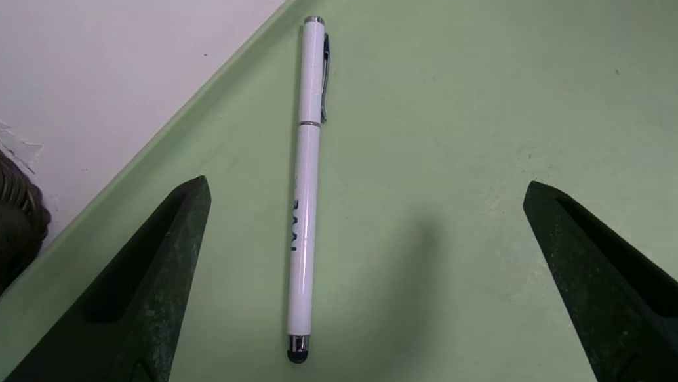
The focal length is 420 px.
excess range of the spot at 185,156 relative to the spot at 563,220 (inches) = 3.1
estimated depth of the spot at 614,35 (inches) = 7.2
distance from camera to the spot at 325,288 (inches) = 6.6
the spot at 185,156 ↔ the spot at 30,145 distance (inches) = 2.9
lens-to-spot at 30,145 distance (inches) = 7.5
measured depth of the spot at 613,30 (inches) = 7.2
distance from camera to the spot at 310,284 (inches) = 6.4
